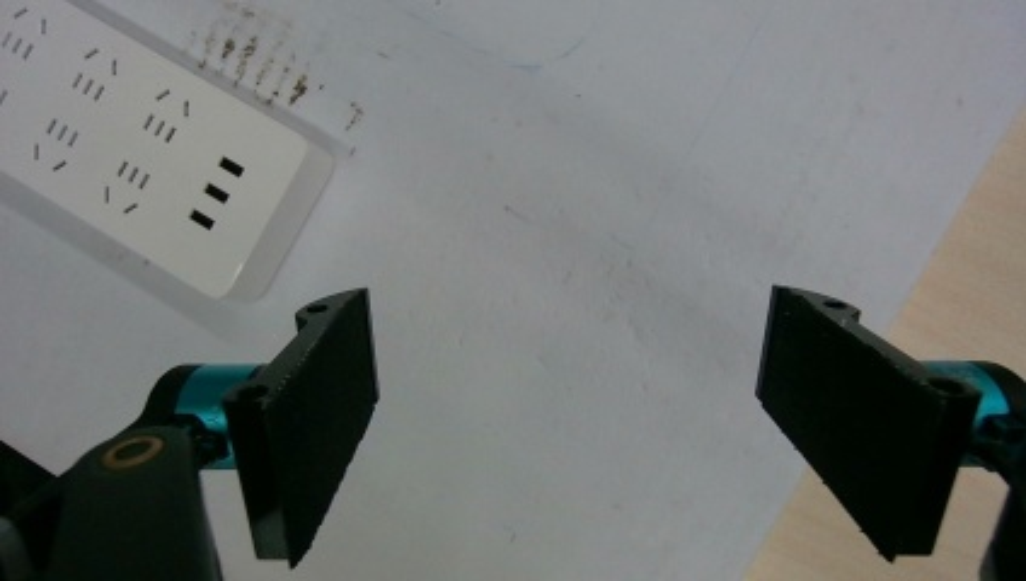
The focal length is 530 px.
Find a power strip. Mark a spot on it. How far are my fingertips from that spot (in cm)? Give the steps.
Where the fingertips would meet: pixel (553, 330), depth ≈ 11.2 cm
Power strip: pixel (134, 144), depth ≈ 24.4 cm
Ahead = object depth - fingertip depth = 24.4 - 11.2 = 13.2 cm
Right of the fingertips ≈ -18.6 cm
Down from the fingertips ≈ -7.7 cm
Straight-line distance = √(ahead² + right² + down²) = √(13.2² + (-18.6)² + (-7.7)²) = 24.1 cm
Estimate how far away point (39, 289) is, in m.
0.277
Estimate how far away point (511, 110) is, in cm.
26.2
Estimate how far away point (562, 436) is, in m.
0.255
